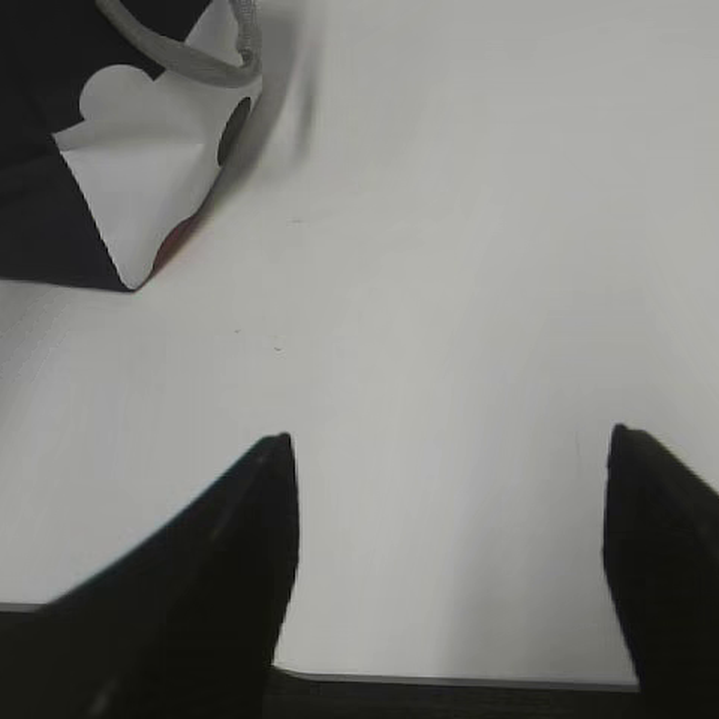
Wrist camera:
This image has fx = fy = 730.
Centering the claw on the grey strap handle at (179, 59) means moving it 12.8 cm left and 4.5 cm up.
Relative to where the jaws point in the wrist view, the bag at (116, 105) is 2.3 cm up.
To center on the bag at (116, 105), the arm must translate left.
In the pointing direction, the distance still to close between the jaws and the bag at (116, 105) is 29.2 cm.
